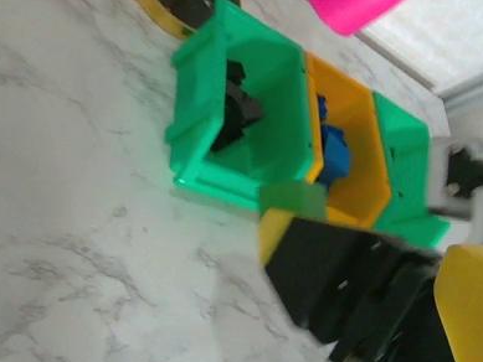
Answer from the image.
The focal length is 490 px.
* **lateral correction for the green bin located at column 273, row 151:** Right.
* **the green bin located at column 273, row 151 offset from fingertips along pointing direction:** 34.2 cm.
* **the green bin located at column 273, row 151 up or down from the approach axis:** Down.
